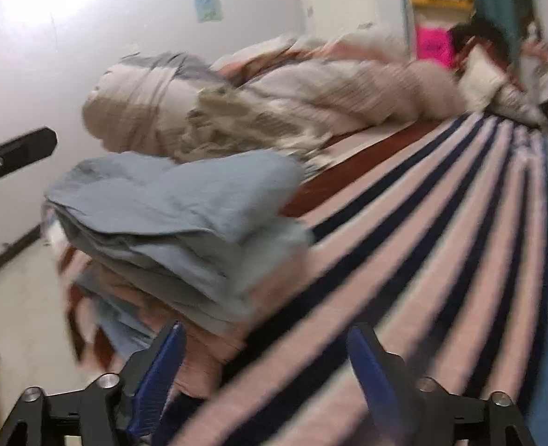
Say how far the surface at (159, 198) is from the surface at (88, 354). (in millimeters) 310 mm
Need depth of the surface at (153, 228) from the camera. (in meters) 0.22 m
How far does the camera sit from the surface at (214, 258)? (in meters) 0.22 m
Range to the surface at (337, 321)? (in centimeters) 28 cm
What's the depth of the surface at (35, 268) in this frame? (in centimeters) 143 cm
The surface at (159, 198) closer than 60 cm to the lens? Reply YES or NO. YES
